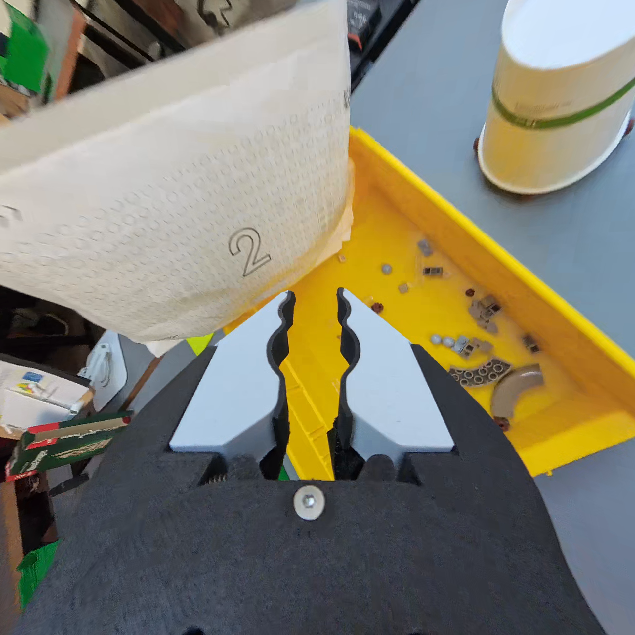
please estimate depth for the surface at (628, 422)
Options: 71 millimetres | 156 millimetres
156 millimetres
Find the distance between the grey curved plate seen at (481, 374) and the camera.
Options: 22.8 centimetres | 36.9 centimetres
22.8 centimetres
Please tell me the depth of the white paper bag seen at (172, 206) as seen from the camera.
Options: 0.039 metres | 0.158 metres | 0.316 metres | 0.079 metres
0.158 metres
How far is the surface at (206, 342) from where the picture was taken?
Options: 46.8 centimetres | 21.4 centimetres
46.8 centimetres
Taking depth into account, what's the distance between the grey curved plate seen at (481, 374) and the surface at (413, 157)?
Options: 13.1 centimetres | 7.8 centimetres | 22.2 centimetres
22.2 centimetres
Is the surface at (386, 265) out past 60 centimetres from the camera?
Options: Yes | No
No
